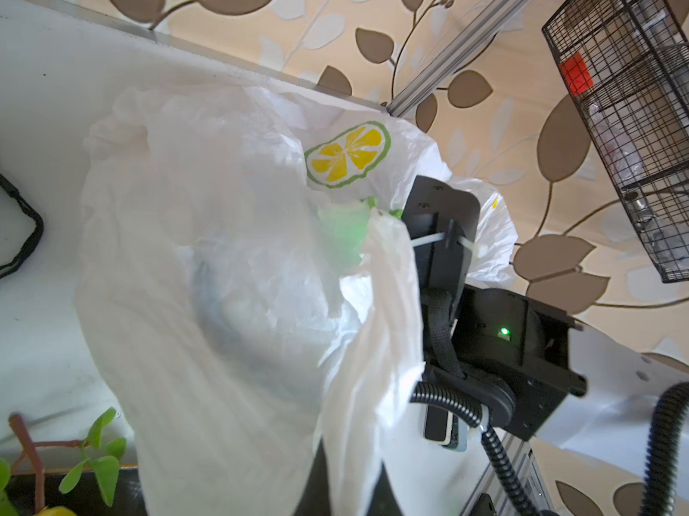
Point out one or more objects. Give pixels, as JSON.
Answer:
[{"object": "plastic bag", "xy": [224, 268]}]

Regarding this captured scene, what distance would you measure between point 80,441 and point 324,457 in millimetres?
243

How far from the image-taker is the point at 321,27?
1.513ft

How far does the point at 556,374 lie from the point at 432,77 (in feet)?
2.142

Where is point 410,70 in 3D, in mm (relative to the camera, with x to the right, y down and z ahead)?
(144, -382, 625)

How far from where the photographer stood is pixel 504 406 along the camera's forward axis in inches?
6.43

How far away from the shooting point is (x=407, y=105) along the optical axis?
696 millimetres

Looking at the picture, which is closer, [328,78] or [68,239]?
[68,239]

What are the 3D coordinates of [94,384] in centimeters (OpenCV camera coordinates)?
(-19.9, 9.5, 23.4)

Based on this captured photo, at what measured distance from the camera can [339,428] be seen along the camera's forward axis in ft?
0.261

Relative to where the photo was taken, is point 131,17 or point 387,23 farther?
point 387,23

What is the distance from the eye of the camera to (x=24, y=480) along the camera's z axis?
7.42 inches

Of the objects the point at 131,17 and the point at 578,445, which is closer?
the point at 578,445

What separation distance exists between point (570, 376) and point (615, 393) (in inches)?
0.88

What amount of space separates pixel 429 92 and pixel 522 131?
229 millimetres

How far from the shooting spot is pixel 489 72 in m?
0.582

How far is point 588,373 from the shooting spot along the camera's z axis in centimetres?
16.2

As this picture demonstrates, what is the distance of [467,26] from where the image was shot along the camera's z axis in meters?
0.566
